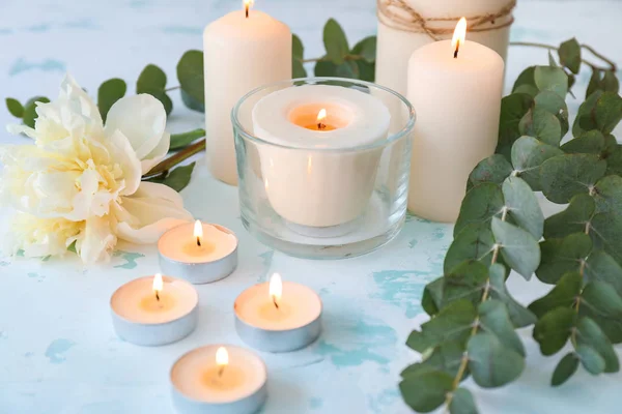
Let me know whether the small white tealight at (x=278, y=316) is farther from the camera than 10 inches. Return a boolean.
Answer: true
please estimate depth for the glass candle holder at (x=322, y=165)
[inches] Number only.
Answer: 25.4
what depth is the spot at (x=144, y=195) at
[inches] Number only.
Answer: 27.0
